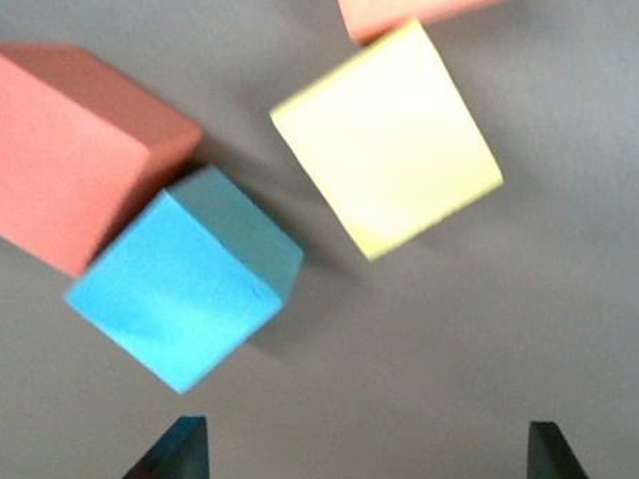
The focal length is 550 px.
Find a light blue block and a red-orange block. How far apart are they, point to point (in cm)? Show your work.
Light blue block: pixel (184, 276), depth ≈ 20.5 cm
Red-orange block: pixel (61, 153), depth ≈ 18.8 cm
Offset across the image ≈ 5.7 cm
Depth offset = 20.5 - 18.8 = 1.7 cm
Distance = sqrt(offset across the image^2 + depth offset^2) = sqrt(5.7^2 + 1.7^2) = 5.9 cm
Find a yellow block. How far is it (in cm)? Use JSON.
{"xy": [386, 139], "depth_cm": 19.0}
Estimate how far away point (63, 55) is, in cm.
21.3
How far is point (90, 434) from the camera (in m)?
0.294
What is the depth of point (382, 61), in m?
0.182
